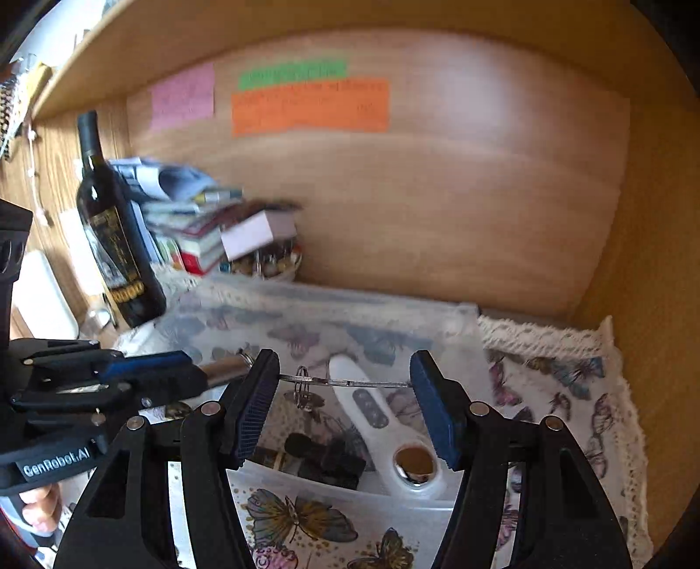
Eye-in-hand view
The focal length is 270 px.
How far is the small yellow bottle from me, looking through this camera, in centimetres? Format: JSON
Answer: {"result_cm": null}
In three-dimensional space, how far apart are the spot at (x=350, y=289) and the spot at (x=158, y=342), in centimetres? Format: JSON
Answer: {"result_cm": 26.6}
I'd like the distance from the camera to the spot at (x=524, y=272). Measure in centimetres. Format: JSON
Answer: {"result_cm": 29.9}
